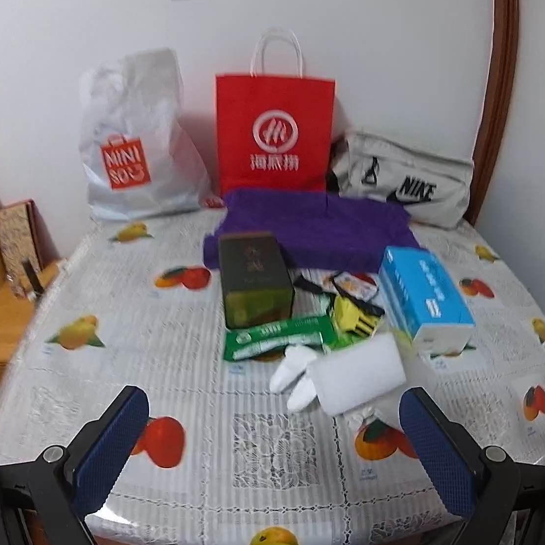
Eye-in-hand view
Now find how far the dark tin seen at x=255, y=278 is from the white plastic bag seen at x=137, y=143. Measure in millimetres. 328 millimetres.
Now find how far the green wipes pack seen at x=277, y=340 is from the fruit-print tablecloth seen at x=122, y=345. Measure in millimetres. 187 millimetres.
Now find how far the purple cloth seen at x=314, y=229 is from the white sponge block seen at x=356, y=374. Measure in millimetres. 345 millimetres.
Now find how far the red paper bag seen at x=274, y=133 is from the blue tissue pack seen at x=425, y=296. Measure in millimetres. 409 millimetres.
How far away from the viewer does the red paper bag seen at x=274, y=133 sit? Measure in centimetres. 51.9 centimetres.
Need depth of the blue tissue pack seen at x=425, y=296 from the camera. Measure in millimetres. 343 millimetres.
